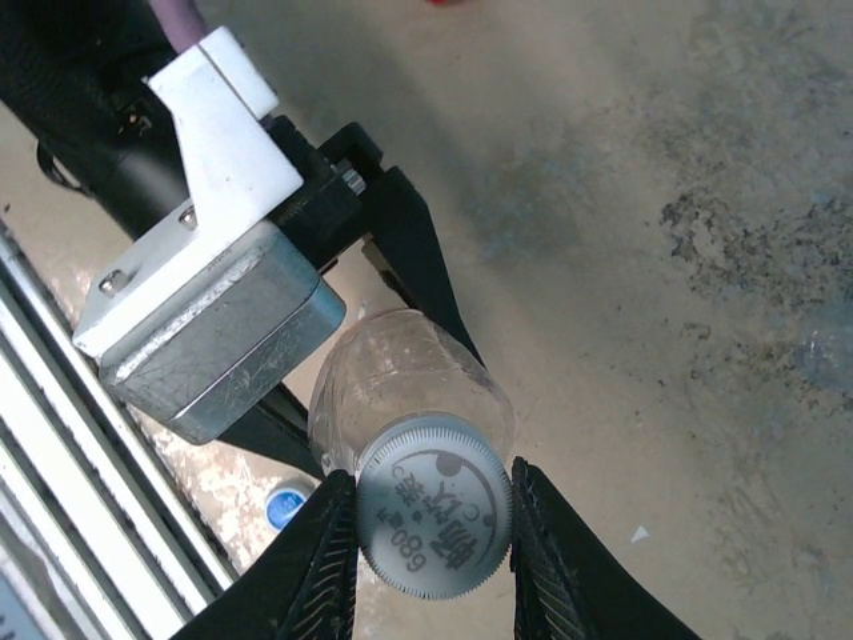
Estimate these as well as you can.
To get the white cap located at (433, 483) sharp after focusing on the blue cap located at (285, 500), would the focus have to move closer in?

Yes.

If a robot mixed up left and right and fetched what it thought was the left one of the blue cap located at (285, 500) and the white cap located at (433, 483) in this image, which would it bring, the blue cap located at (285, 500) or the white cap located at (433, 483)?

The white cap.

If a strip of tape covers one side edge of the picture far enough to hide the blue cap located at (285, 500) but not the white cap located at (433, 483), which edge is it on: left or right?

Left.

If I tell someone to run a cable straight from the camera to one object, which needs less cable, the blue cap located at (285, 500) or the white cap located at (433, 483)?

The white cap.

